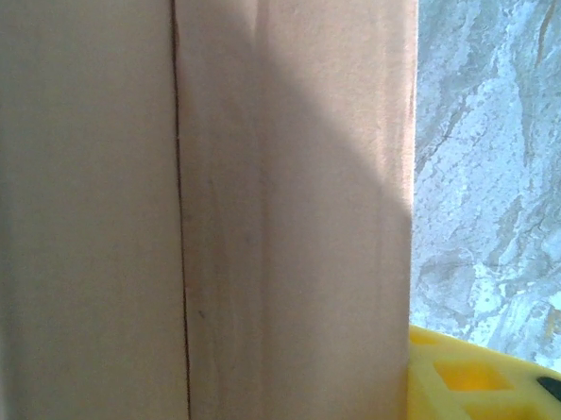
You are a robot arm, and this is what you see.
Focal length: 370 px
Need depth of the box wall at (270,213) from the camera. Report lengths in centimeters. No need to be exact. 6 centimeters
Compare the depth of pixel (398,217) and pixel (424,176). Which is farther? pixel (424,176)
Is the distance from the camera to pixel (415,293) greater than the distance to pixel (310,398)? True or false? true
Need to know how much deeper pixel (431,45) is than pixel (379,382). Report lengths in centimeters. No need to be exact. 10 centimeters
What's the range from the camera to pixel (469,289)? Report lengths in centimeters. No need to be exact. 18 centimeters
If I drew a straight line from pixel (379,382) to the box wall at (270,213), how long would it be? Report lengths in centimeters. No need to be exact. 3 centimeters
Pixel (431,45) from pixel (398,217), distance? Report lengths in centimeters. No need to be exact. 14 centimeters
